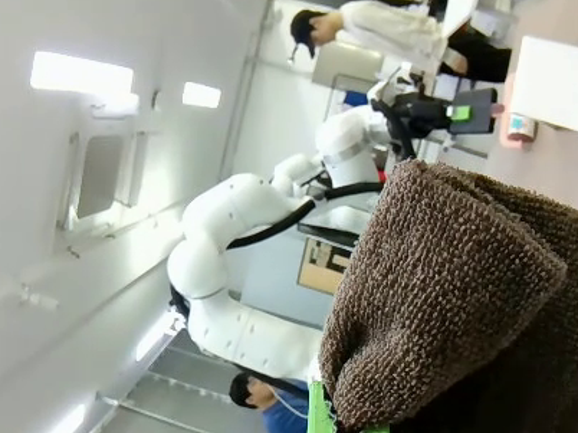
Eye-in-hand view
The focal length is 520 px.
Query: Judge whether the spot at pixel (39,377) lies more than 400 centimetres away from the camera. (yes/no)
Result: No
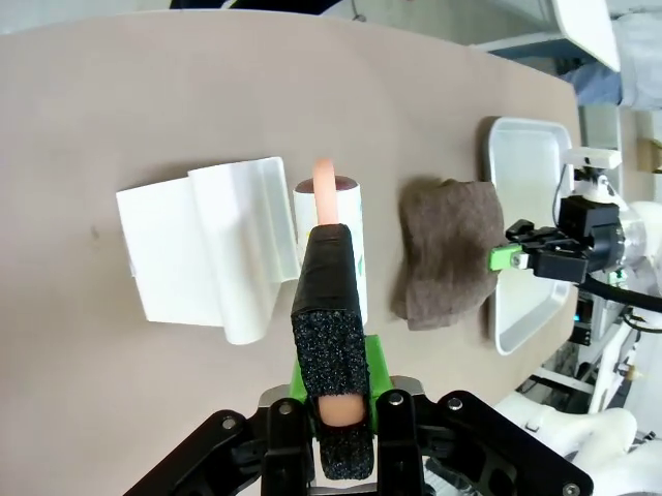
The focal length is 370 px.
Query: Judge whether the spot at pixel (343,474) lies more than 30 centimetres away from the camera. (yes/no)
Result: No
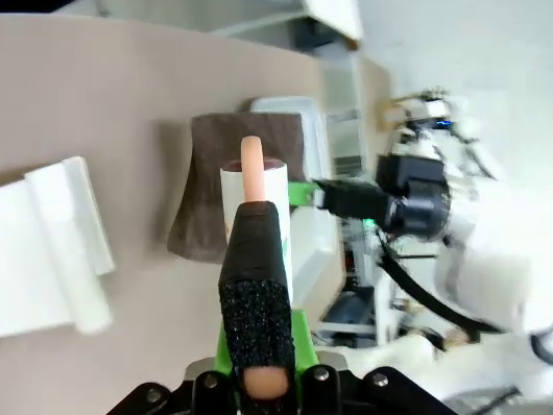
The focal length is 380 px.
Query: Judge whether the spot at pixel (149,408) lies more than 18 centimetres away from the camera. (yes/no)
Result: No
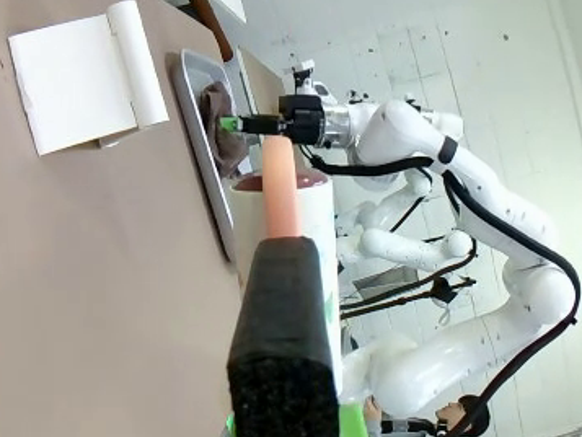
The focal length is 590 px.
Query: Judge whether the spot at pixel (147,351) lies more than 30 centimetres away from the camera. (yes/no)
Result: Yes
